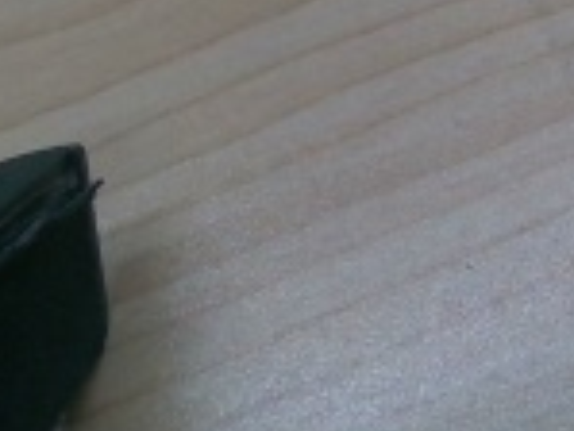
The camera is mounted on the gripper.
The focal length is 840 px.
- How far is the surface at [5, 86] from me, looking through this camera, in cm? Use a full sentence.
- Along the camera's viewing axis, the surface at [5, 86] is 12.1 cm out.
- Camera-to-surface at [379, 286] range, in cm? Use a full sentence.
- The distance from the camera to the surface at [379, 286] is 10.4 cm.
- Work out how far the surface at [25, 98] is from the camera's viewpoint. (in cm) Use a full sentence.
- The image puts the surface at [25, 98] at a depth of 12.0 cm.
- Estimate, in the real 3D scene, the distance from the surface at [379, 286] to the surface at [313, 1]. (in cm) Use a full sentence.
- As the crow flies, the surface at [379, 286] to the surface at [313, 1] is 4.3 cm.
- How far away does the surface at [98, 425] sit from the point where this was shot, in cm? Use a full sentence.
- The camera is separated from the surface at [98, 425] by 10.4 cm.
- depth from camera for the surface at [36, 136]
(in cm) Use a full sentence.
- The surface at [36, 136] lies at roughly 11.8 cm from the camera.
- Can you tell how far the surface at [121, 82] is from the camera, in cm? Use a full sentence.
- From where the picture was taken, the surface at [121, 82] is about 11.9 cm away.
